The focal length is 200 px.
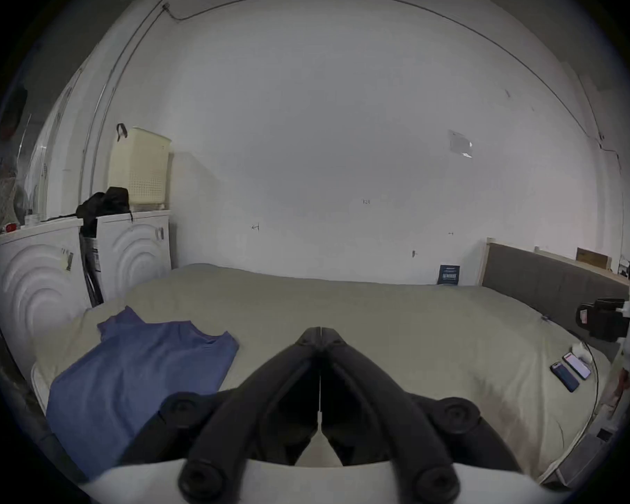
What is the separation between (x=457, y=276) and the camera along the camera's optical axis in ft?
3.73

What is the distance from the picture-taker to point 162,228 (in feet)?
3.25

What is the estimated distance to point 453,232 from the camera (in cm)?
109.0

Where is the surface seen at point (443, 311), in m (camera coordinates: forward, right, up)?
(0.716, 0.558, -0.266)

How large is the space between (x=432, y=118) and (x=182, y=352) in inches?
66.52

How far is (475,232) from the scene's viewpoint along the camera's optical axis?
1077 mm

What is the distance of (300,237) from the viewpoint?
1.14 meters

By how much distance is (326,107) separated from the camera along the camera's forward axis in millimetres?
979

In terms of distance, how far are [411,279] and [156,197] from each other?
5.700 feet

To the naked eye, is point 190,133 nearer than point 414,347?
No

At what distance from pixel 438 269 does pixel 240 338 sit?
1.22m

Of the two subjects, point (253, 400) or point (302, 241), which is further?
point (302, 241)

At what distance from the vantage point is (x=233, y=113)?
100.3 cm

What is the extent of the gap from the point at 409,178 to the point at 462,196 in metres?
0.42

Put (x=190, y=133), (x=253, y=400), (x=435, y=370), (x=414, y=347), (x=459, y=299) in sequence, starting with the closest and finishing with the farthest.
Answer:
1. (x=253, y=400)
2. (x=435, y=370)
3. (x=414, y=347)
4. (x=459, y=299)
5. (x=190, y=133)

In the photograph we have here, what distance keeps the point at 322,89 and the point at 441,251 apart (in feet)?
4.24

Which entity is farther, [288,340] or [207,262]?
[207,262]

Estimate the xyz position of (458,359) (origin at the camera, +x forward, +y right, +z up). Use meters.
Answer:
(0.415, 0.411, -0.316)

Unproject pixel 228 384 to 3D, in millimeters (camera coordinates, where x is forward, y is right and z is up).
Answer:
(338, -187, -286)

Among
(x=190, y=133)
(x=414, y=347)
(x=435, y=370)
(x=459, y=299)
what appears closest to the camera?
(x=435, y=370)

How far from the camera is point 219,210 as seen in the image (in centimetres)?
113.5

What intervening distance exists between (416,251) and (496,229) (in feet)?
2.46

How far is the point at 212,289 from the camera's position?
2.652 ft
